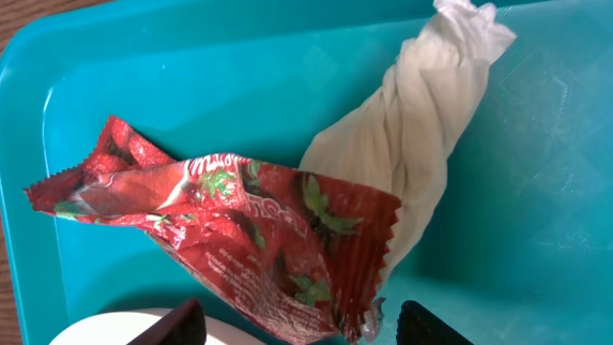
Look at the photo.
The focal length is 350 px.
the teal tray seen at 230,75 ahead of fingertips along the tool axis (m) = 0.060
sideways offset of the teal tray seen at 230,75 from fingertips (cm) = left: 2.5
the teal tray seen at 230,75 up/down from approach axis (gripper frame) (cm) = up: 5.7
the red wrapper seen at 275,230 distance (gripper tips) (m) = 0.026
